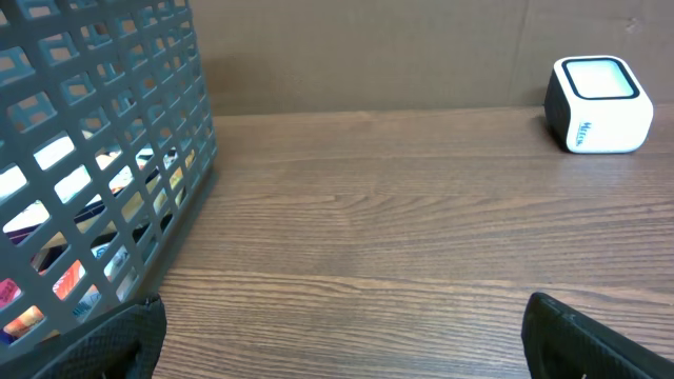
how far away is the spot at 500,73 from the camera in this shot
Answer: 55.7 cm.
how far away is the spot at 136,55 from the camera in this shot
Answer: 27.0 cm.
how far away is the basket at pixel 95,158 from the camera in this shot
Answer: 22.0 cm.
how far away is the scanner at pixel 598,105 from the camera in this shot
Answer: 41.1 cm.
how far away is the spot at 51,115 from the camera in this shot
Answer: 19.4 cm.
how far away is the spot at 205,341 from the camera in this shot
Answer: 27.0 cm.
